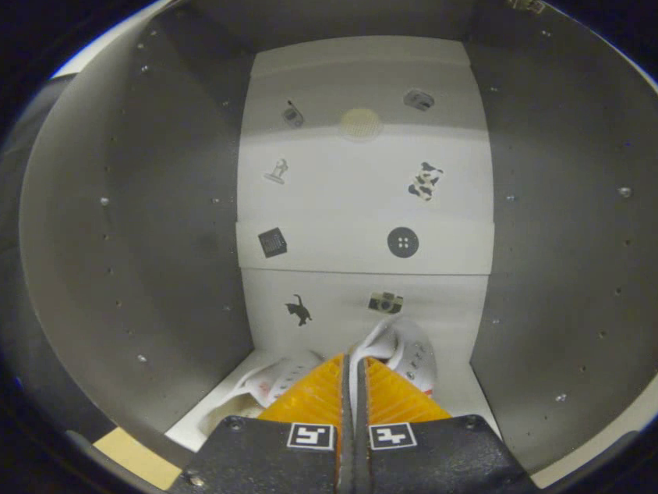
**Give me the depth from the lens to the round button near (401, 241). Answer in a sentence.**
Measured from the camera, the round button near (401, 241) is 30 cm away.

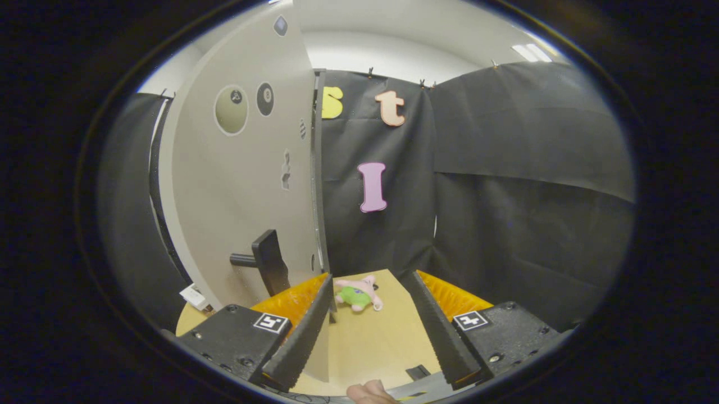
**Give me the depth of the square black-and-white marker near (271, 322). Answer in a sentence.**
Measured from the camera, the square black-and-white marker near (271, 322) is 7 cm away.

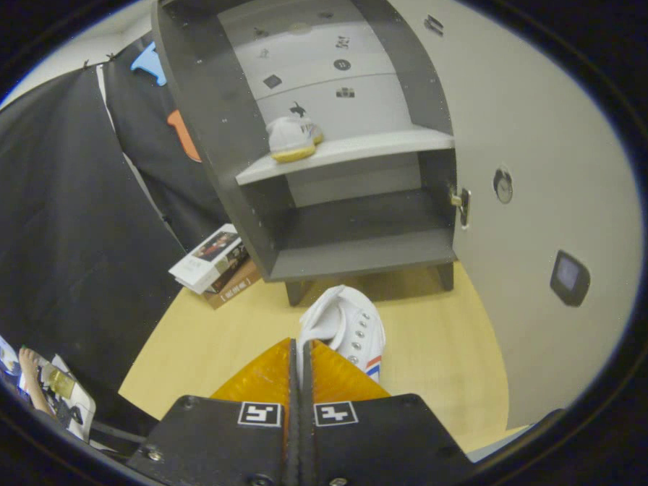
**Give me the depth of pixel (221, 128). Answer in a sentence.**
Measured from the camera, pixel (221, 128) is 32 cm away.

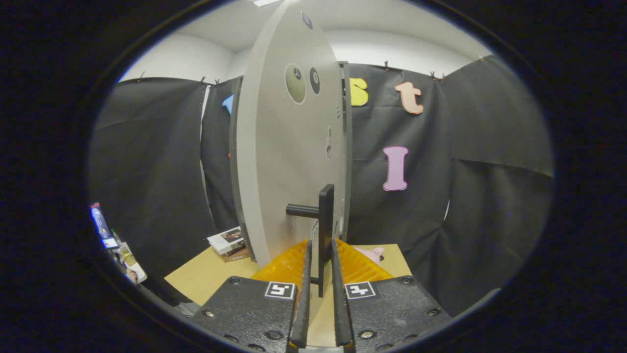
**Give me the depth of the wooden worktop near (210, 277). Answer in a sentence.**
Measured from the camera, the wooden worktop near (210, 277) is 51 cm away.

